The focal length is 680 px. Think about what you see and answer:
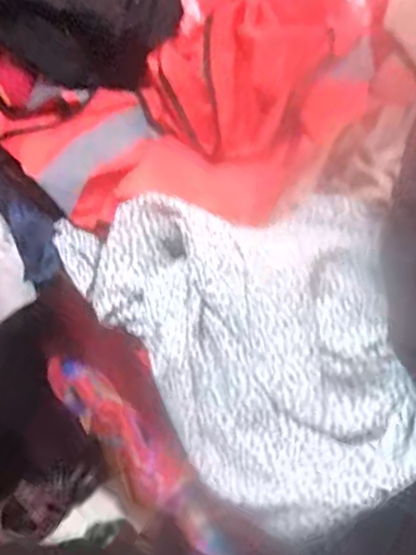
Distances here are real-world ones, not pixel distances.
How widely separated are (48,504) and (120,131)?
57.7cm

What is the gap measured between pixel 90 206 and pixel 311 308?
10.46 inches

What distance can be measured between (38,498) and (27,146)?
0.545 metres

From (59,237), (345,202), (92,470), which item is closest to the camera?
(345,202)

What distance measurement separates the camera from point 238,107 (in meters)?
0.742

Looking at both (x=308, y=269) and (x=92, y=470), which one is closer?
(x=308, y=269)

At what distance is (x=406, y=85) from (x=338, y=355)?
0.314 metres

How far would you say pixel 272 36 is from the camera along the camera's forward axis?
0.729 m

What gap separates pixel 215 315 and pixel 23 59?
15.21 inches

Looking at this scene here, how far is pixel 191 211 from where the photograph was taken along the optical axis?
642 millimetres

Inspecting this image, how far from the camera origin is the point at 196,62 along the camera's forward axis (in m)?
0.783

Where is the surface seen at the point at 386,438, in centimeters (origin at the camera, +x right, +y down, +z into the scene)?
(13.9, 12.7, 53.8)

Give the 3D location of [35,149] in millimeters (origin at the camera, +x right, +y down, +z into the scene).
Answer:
(-187, -138, 738)

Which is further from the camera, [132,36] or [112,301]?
[132,36]

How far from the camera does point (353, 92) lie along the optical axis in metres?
0.734

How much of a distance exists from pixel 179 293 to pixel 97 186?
0.173 m

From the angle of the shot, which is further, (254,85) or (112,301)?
(254,85)

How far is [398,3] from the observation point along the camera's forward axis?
0.714 metres

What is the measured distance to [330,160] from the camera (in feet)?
2.166

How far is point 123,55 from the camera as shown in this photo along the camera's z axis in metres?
0.785

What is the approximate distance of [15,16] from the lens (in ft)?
2.423

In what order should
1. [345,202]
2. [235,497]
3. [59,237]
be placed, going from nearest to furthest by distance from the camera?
[235,497] → [345,202] → [59,237]

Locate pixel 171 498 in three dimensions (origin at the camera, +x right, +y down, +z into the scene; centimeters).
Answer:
(-4.0, 24.2, 73.5)
